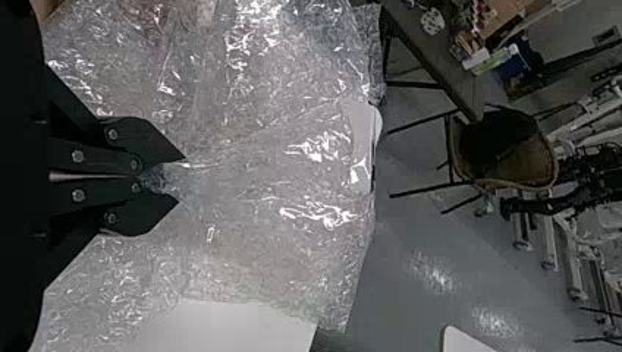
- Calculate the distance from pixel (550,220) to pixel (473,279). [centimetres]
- around 168.4 centimetres
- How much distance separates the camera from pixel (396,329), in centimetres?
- around 177.7 centimetres
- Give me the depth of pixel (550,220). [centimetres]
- around 334.9 centimetres
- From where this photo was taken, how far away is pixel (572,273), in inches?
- around 134.8 inches
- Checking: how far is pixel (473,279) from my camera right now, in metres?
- around 2.351 metres
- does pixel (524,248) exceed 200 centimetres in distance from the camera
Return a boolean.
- true
